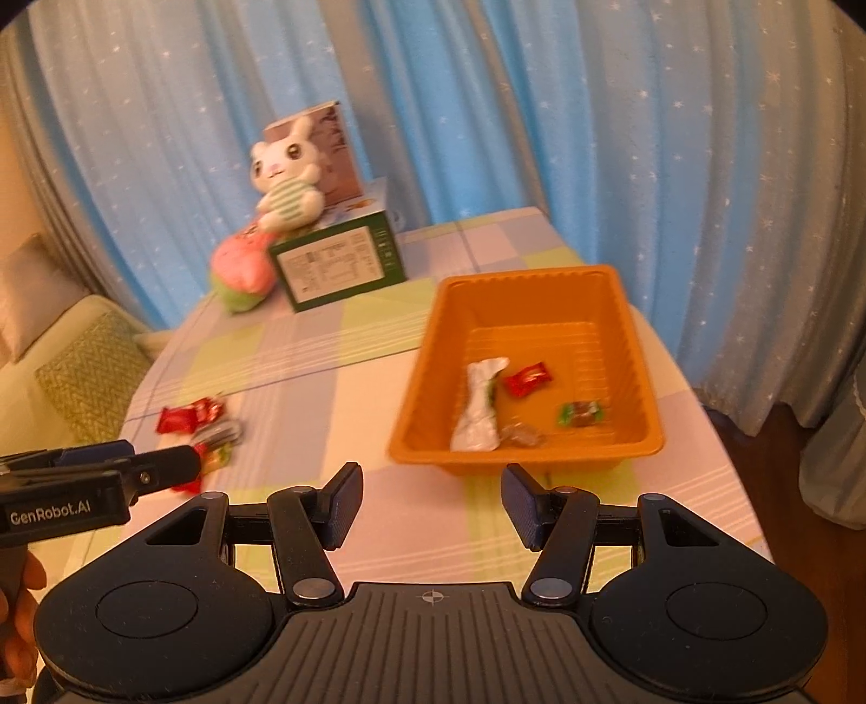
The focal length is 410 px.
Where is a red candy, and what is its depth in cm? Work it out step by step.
Location: (528, 379)
Edge pixels: (507, 390), (549, 371)
Apparent size = sqrt((549 - 507)^2 + (390 - 371)^2) = 46 px
Real size ≈ 4.8 cm
Distance from the camera = focal length * real size / apparent size = 410 * 4.8 / 46 = 42.8 cm
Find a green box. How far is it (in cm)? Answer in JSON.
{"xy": [341, 261], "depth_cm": 61.9}
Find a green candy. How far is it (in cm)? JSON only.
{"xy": [582, 413], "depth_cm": 36.2}
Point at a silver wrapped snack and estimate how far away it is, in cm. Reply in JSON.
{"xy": [479, 406], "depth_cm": 38.9}
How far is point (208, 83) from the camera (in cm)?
69.2
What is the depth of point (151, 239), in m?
1.107
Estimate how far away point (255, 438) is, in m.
0.464
